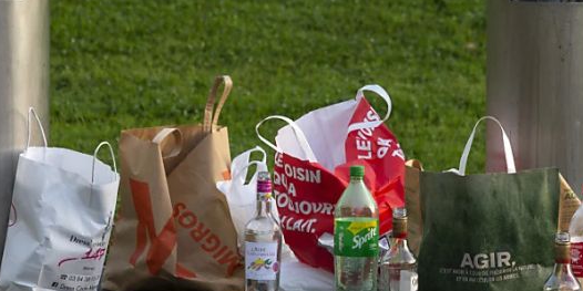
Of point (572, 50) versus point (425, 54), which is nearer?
point (572, 50)

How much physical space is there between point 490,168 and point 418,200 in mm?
712

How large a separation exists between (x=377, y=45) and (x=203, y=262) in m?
8.93

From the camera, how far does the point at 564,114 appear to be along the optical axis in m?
9.92

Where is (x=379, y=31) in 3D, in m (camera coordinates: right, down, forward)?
(0.60, -0.77, 19.42)

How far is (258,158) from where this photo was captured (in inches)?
595

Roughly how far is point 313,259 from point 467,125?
677 cm

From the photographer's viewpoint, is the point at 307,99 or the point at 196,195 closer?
the point at 196,195

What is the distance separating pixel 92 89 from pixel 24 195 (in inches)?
313

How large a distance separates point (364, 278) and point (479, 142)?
24.6ft

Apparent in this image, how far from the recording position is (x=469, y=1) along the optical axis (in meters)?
20.2

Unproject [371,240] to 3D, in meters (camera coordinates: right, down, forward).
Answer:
(0.26, 0.31, 9.18)

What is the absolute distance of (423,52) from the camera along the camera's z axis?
62.0 ft

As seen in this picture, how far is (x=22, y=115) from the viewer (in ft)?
32.4

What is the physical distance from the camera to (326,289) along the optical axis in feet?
33.0

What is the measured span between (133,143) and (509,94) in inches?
52.2

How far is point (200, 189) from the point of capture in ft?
33.1

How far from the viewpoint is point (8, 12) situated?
32.1 feet

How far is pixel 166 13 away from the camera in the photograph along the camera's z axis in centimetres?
1963

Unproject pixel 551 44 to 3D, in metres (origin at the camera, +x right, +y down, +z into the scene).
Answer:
(0.90, -0.35, 9.89)
